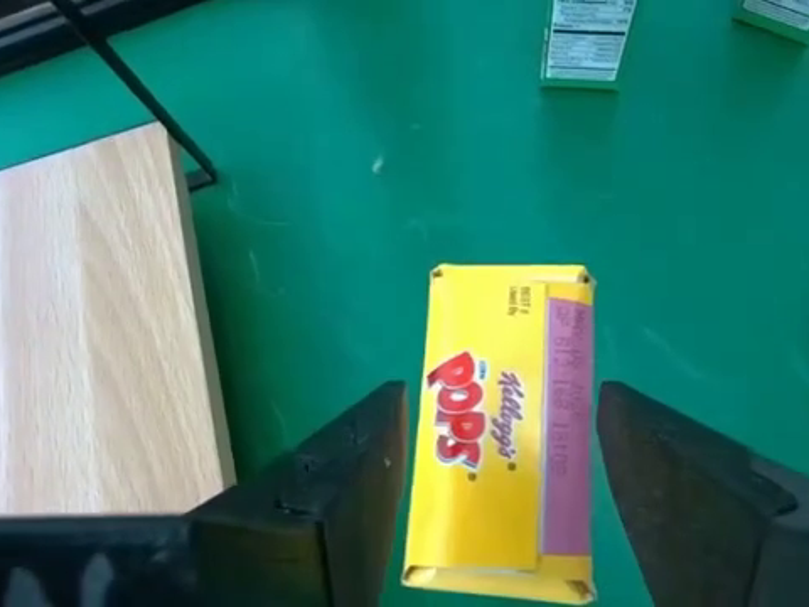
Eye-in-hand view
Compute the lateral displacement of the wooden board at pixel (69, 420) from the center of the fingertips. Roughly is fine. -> Left: 16 centimeters
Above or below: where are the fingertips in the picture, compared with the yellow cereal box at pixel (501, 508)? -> Above
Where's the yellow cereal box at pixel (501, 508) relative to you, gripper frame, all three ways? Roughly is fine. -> Left: 0 centimeters, down: 2 centimeters and back: 1 centimeter
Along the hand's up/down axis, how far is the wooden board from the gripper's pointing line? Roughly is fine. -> Down: 6 centimeters
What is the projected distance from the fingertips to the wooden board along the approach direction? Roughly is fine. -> 9 centimeters
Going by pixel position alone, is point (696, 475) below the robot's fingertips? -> Yes
